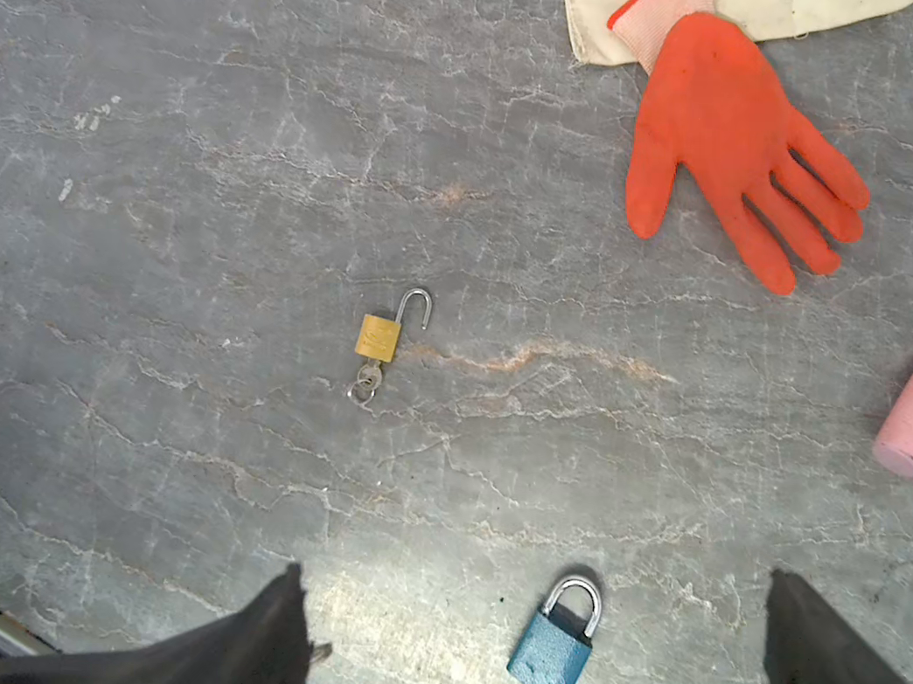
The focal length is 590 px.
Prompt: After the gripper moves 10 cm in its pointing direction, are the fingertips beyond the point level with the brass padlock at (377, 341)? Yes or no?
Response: no

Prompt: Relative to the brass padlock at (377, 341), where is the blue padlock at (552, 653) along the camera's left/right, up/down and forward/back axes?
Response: right: 11.0 cm, down: 16.1 cm, back: 4.2 cm

